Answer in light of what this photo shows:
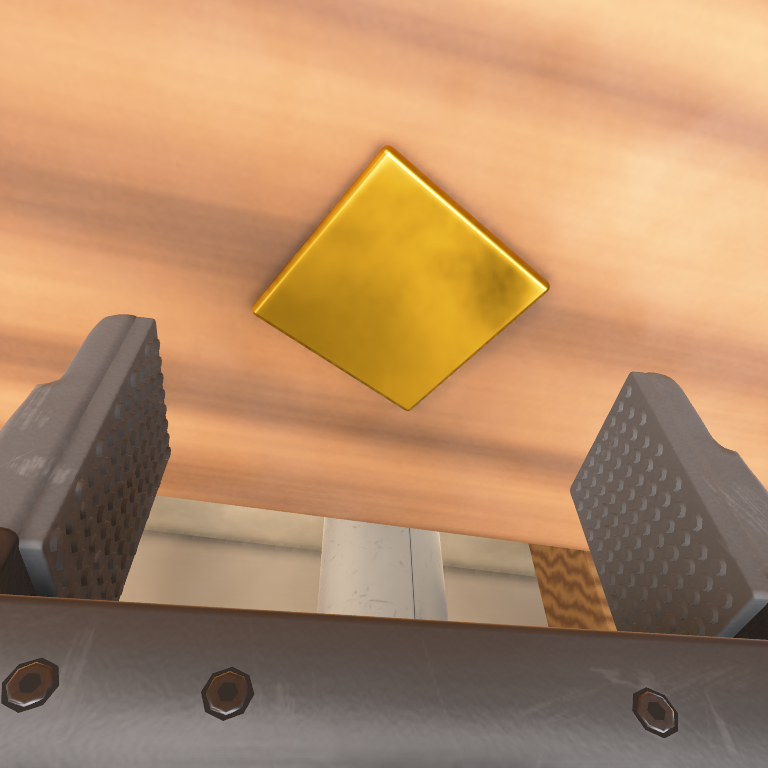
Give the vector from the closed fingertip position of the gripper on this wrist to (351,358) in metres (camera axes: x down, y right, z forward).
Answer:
(-0.014, -0.011, 0.047)

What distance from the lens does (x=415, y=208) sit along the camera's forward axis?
0.488ft

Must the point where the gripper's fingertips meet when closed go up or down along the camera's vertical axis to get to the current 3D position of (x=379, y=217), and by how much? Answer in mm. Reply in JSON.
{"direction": "up", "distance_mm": 48}

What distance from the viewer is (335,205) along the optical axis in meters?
0.150

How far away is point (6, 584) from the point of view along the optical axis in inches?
2.83

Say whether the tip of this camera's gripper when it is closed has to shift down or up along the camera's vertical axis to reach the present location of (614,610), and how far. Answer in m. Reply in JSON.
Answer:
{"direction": "down", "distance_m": 0.039}

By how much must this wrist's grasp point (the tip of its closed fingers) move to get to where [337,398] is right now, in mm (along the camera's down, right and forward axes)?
(-2, -16, 62)

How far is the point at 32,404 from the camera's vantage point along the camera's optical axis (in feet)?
0.299

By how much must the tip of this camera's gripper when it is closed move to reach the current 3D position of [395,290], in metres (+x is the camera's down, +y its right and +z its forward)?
(-0.032, 0.002, 0.032)

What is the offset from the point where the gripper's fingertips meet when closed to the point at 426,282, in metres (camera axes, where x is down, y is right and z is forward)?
(-0.034, 0.010, 0.031)

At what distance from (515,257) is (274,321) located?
0.068 m

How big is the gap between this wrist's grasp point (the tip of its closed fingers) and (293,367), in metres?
0.062

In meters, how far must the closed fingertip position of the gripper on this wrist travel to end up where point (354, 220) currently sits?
0.052

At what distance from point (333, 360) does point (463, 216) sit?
0.186 feet

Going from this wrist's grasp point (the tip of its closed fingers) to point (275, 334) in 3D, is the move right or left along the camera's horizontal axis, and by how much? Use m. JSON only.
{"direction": "left", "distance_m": 0.033}

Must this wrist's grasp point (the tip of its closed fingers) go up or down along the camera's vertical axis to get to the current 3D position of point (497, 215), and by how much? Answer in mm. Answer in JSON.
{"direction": "up", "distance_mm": 50}

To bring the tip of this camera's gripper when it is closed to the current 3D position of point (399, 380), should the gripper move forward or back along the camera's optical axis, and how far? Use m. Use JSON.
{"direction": "forward", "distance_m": 0.052}

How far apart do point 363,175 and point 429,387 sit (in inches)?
2.69

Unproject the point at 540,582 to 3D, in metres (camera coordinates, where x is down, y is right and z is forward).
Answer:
(0.464, 0.366, 1.407)

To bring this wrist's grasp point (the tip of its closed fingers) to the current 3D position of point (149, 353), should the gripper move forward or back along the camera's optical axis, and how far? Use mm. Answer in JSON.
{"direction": "back", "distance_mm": 22}
